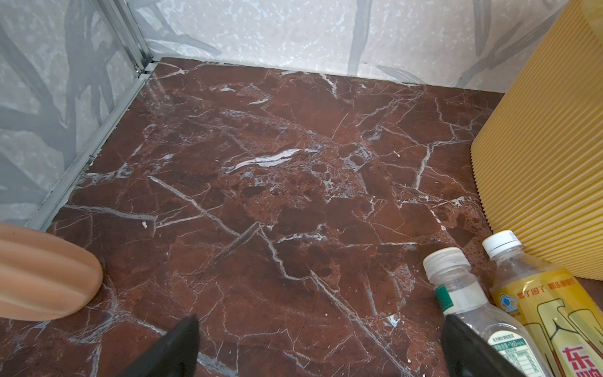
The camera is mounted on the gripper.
> closer to camera: the surface at (124, 352) or the surface at (410, 7)? Answer in a sentence.
Looking at the surface at (124, 352) and the surface at (410, 7), the camera sits closer to the surface at (124, 352).
> How far does the surface at (116, 346) lie from the point of view of this shot? Answer in a sentence.
The camera is separated from the surface at (116, 346) by 8.9 inches.
> Checking: how far is the surface at (416, 112) from the surface at (459, 311)? Answer in a sentence.
The surface at (459, 311) lies at a distance from the surface at (416, 112) of about 11.2 inches.
> Which is closer to where the photo was taken from, the surface at (416, 112) or the surface at (228, 166)? Answer in a sentence.
In the depth comparison of the surface at (416, 112) and the surface at (228, 166), the closer one is the surface at (228, 166).
> Not the pixel distance, the real one: how far is the surface at (228, 166) from the surface at (410, 7)? Answer in a sentence.
The direct distance between the surface at (228, 166) and the surface at (410, 7) works out to 13.7 inches.
> Give me the depth of the surface at (136, 254). Answer in a sentence.
The surface at (136, 254) sits 10.6 inches from the camera.
> Could you estimate how far the surface at (459, 311) is from the camera? Answer in a sentence.
The surface at (459, 311) is at a depth of 7.9 inches.
